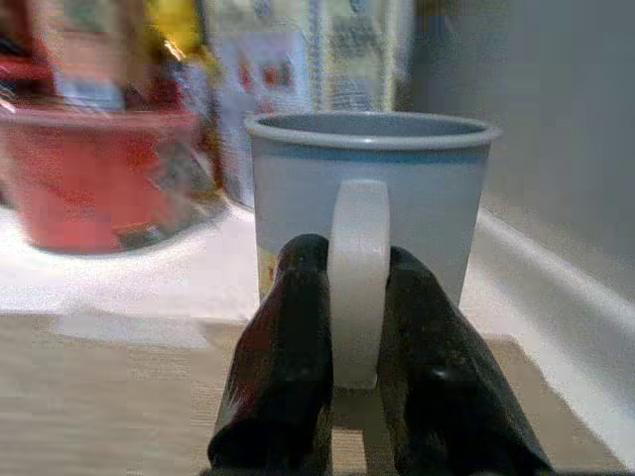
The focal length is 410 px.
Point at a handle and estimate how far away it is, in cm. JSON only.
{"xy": [360, 232], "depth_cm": 7.9}
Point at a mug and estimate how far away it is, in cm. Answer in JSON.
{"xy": [375, 182], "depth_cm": 9.9}
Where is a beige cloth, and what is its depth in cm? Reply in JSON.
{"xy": [89, 407], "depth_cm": 13.1}
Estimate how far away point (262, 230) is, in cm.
13.8
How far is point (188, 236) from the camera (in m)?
0.278
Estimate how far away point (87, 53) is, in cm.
23.3
